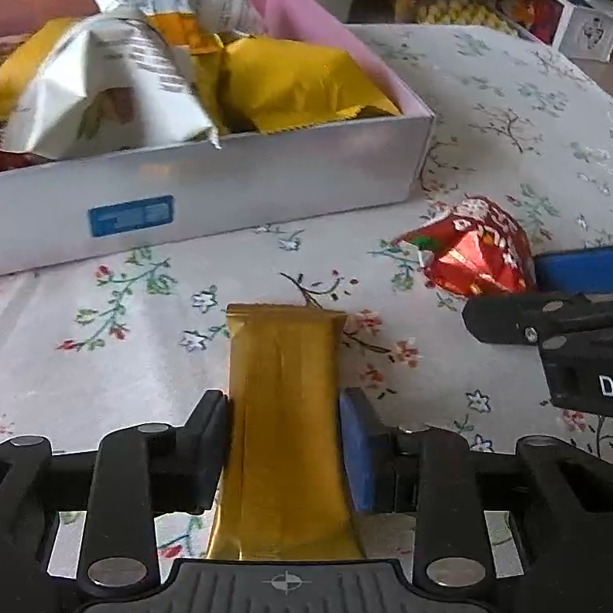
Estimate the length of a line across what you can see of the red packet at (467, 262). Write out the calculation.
Physical size: about 4.0 cm
Endpoints: (433, 283), (523, 230)
Size in pixels = sqrt((523 - 433)^2 + (283 - 230)^2) = 104 px
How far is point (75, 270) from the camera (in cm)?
20.7
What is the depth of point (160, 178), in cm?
19.5
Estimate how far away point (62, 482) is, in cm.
8.9
